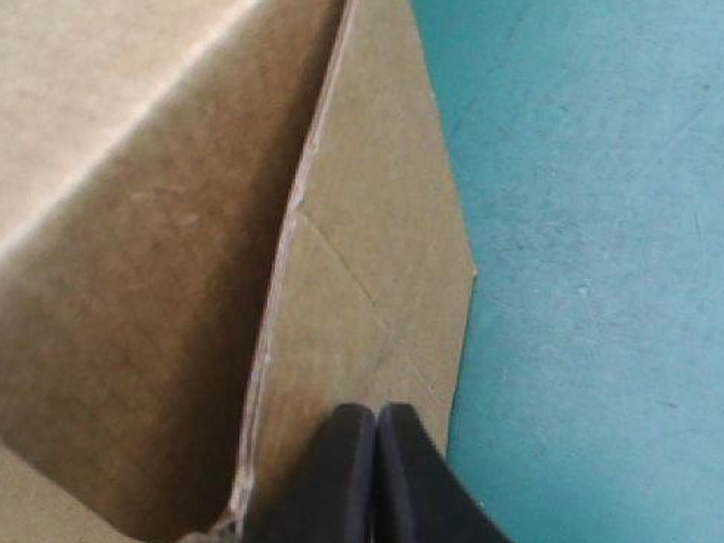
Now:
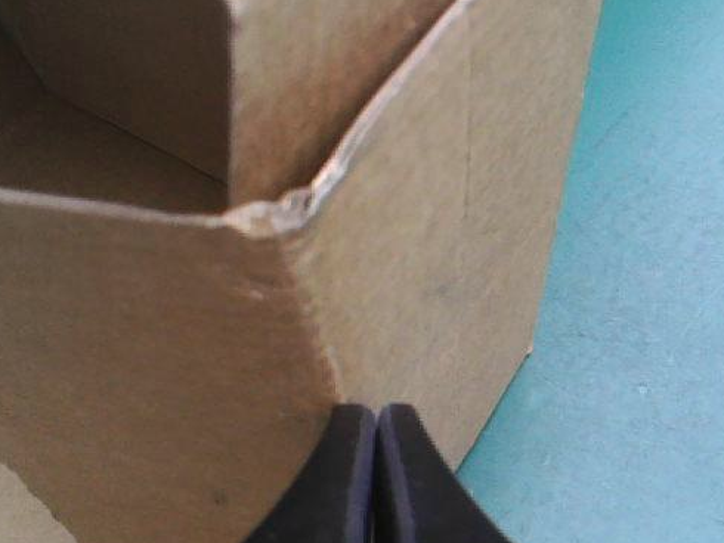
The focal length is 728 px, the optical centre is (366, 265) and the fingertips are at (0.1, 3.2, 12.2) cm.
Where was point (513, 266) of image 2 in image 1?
[432, 259]
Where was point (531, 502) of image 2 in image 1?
[495, 417]
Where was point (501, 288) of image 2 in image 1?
[429, 282]
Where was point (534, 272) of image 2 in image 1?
[453, 238]
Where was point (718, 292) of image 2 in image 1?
[646, 175]
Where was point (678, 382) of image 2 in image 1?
[616, 277]
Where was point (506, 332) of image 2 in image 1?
[447, 299]
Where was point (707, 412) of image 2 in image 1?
[645, 301]
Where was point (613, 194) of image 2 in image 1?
[534, 88]
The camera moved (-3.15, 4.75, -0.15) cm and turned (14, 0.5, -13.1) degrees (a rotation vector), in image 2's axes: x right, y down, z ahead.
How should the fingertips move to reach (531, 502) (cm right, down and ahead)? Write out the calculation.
Match in image 1: (495, 417)
Lens distortion: small
Corrected for the turn = (495, 417) rotated by (-14, -0.5, 13.1) degrees = (437, 643)
Disparity in y = 643 - 502 = 141 px
Pixels from centre = 643 - 265 = 378 px
Depth = (focal length * move down - pixels from centre * move ahead) / disparity = (728 * 4.75 - 378 * (-0.15)) / 141 = (3458 - (-56.7)) / 141 = 3514.7 / 141 = 24.9 cm
Right of the camera = (x - centre x) * depth / focal length = (531 - 366) * 24.9 / 728 = 5.6 cm
Down from the camera = (y - centre y) * depth / focal length = (502 - 265) * 24.9 / 728 = 8.1 cm
From the fingertips = (right, down, depth) - fingertips = (5.6, 8.1, 24.9) - (0.1, 3.2, 12.2) = (5.5, 4.9, 12.7) cm
Would the fingertips close on that exact spot? no
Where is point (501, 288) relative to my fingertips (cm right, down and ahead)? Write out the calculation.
Match in image 1: (429, 282)
Lens distortion: small
Corrected for the turn = (429, 282) rotated by (-14, -0.5, 13.1) degrees = (398, 477)
Disparity in y = 477 - 288 = 189 px
Pixels from centre = 477 - 265 = 212 px
Depth = (focal length * move down - pixels from centre * move ahead) / disparity = (728 * 4.75 - 212 * (-0.15)) / 189 = (3458 - (-31.8)) / 189 = 3489.8 / 189 = 18.5 cm
Right of the camera = (x - centre x) * depth / focal length = (501 - 366) * 18.5 / 728 = 3.4 cm
Down from the camera = (y - centre y) * depth / focal length = (288 - 265) * 18.5 / 728 = 0.6 cm
From the fingertips = (right, down, depth) - fingertips = (3.4, 0.6, 18.5) - (0.1, 3.2, 12.2) = (3.3, -2.6, 6.3) cm
Would the fingertips close on that exact spot? no
